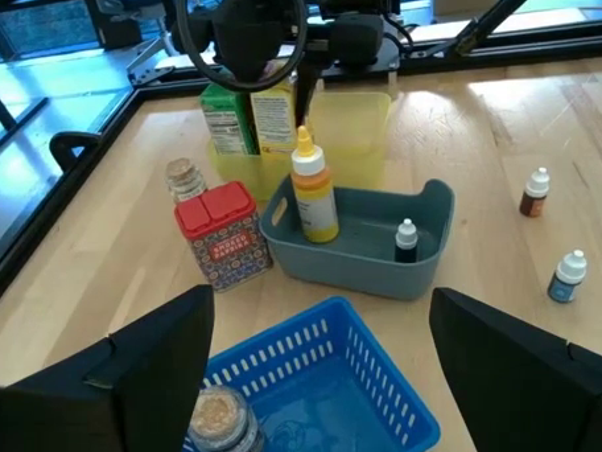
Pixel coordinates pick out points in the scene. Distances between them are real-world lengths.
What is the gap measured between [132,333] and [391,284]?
288 millimetres

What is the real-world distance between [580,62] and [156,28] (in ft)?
10.767

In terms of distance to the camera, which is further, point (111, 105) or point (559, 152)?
point (111, 105)

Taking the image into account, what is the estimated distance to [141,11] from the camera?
2.646 metres

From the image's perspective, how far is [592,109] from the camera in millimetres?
512

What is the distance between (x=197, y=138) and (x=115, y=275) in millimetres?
249

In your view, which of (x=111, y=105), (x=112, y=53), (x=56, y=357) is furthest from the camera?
(x=112, y=53)

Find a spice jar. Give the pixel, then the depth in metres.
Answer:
[186, 181], 0.452 metres

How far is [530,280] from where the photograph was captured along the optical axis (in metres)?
0.359

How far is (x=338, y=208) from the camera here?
0.431 meters

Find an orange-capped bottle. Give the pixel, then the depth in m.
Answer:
[313, 192], 0.377 m

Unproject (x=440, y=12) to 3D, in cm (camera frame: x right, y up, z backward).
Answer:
(79.6, 122.4, -248.9)

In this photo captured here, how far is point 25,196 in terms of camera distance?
2.112m

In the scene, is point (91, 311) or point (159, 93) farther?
point (159, 93)

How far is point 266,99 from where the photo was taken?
397mm

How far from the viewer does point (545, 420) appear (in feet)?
0.222

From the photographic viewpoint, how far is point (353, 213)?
0.429 metres

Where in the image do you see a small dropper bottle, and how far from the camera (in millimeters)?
(405, 239), 362 millimeters

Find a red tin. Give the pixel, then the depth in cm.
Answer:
(226,235), 35.9 cm

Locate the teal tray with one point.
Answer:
(363, 258)

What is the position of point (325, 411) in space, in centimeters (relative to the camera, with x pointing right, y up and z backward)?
(1.7, -13.2, -30.3)

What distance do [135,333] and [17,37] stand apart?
437.0 centimetres
